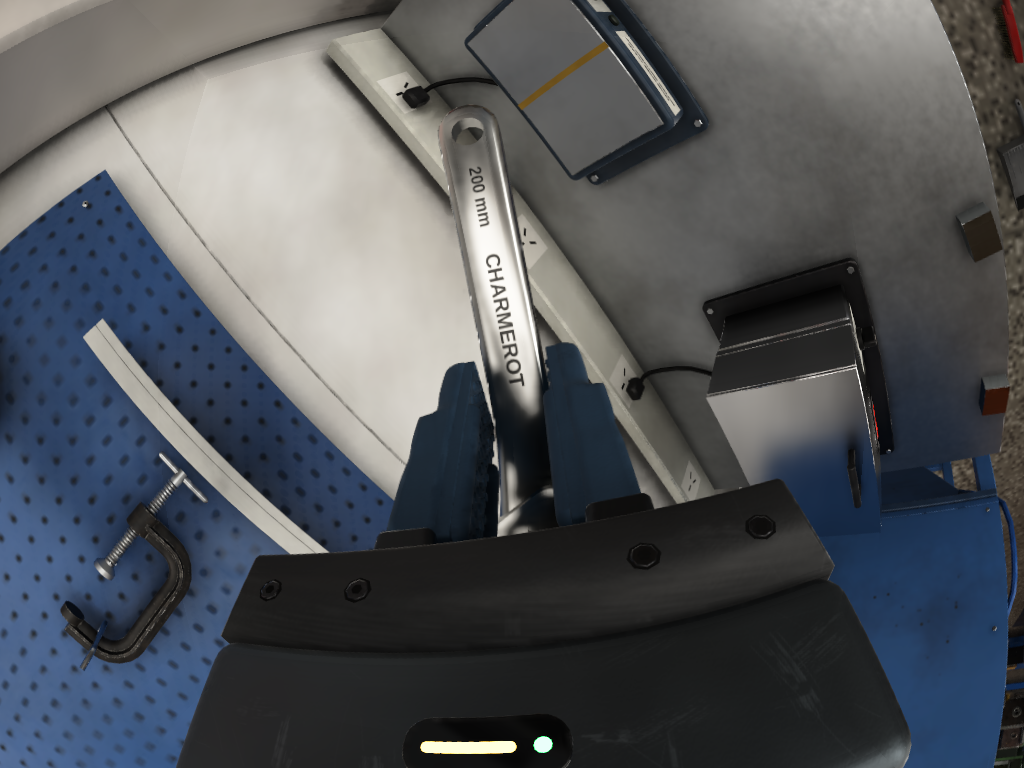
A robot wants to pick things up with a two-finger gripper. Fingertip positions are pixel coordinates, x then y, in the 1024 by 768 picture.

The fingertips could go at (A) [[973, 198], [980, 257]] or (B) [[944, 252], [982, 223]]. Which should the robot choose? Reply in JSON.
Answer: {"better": "A", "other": "finger_hits_object"}

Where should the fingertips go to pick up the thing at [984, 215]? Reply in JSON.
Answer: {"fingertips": [[962, 253], [991, 202]]}

